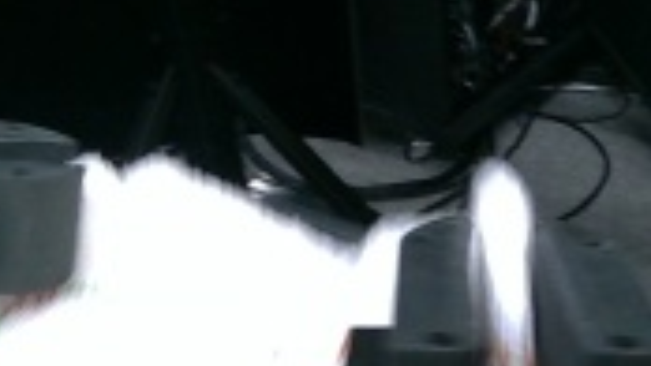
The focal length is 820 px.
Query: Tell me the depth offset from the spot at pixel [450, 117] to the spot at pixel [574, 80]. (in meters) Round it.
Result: 0.4
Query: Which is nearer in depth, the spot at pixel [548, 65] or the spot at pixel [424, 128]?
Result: spot at pixel [424, 128]
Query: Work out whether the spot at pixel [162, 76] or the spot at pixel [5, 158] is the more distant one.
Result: spot at pixel [162, 76]
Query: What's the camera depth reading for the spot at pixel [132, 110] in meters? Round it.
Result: 1.4
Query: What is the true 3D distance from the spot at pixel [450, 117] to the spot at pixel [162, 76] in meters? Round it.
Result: 0.5
